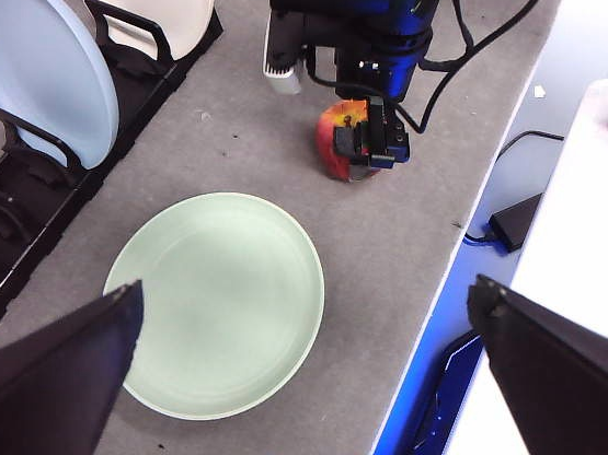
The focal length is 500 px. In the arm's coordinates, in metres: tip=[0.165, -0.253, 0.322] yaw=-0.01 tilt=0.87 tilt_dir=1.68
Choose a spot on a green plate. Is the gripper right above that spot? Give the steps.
Green plate: at (227, 266)
Spot straight below the gripper: (366, 412)
Gap right in the image ≈ -0.124 m
Gap up in the image ≈ 0.129 m
Image right, in the arm's axes = (cos(yaw), sin(yaw)) = (cos(-0.01), sin(-0.01)) = (1.000, -0.010)
Image up, in the arm's axes = (-sin(yaw), cos(yaw)) = (0.010, 1.000)
Move = gap right × image right + gap up × image up = -0.124 × (1.000, -0.010) + 0.129 × (0.010, 1.000) = (-0.123, 0.130) m
Goal = tip + move = (0.165, -0.253) + (-0.123, 0.130) = (0.042, -0.123) m
Length of the move = √((-0.123)² + 0.130²) = 0.179 m
Lined up (within 0.02 m)? 0.179 ≥ 0.02, so no
